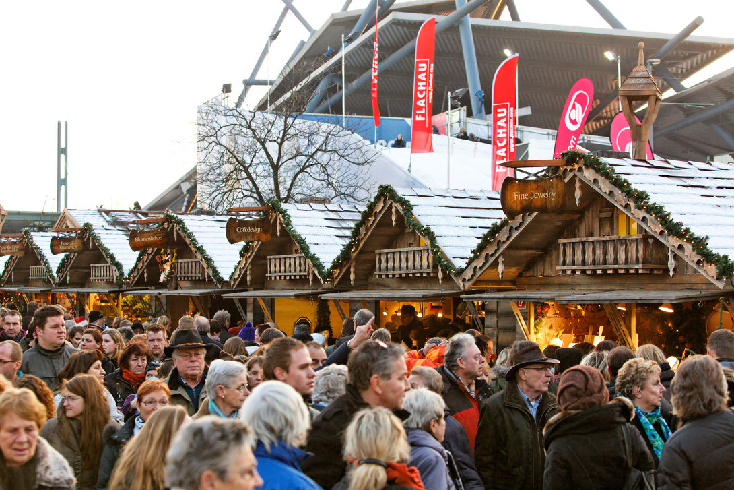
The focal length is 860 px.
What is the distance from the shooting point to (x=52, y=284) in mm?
34250

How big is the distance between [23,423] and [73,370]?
315 centimetres

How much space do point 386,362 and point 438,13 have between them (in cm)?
5856

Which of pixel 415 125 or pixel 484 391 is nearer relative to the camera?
pixel 484 391

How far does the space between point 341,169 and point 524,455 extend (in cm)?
3531

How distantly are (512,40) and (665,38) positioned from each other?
9.31 metres

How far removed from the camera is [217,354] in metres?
10.1

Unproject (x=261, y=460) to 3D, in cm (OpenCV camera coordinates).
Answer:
(-47, 96, 386)

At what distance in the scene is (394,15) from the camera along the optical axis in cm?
5169

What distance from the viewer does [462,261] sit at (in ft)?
49.9

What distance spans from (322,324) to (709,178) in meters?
10.7

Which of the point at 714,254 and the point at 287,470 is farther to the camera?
the point at 714,254

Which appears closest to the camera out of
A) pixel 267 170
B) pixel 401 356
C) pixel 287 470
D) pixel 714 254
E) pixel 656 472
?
pixel 287 470

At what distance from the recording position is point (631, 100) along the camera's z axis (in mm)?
16125

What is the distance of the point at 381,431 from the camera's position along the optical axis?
397cm

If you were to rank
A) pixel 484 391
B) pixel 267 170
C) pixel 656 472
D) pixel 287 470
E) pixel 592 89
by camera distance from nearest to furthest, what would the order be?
pixel 287 470, pixel 656 472, pixel 484 391, pixel 592 89, pixel 267 170

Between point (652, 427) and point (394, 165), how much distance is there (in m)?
33.7

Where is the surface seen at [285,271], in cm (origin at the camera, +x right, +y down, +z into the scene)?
(-199, 64, 2097)

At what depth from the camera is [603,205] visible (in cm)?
1393

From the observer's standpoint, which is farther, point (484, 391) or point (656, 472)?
point (484, 391)

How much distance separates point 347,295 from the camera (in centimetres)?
1741

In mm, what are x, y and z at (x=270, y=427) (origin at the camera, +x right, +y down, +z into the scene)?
(-439, 830, 3926)

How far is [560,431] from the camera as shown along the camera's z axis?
498cm
